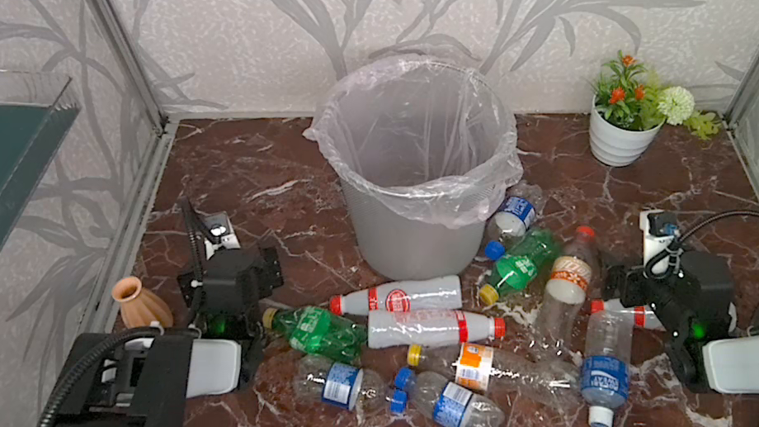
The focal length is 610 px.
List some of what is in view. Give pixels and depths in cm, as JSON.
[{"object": "clear bottle red cap", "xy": [569, 281], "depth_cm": 93.3}, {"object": "white bottle red cap", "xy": [445, 292], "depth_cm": 91.7}, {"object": "grey mesh waste bin", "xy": [391, 236], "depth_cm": 91.8}, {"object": "potted plant white pot", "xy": [612, 145], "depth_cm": 109.4}]
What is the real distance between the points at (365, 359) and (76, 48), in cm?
69.4
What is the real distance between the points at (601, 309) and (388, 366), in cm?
33.8
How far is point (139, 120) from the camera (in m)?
1.23
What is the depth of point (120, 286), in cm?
85.7
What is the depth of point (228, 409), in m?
0.87
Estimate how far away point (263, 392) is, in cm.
88.2
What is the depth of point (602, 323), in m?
0.90
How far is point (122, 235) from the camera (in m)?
1.11
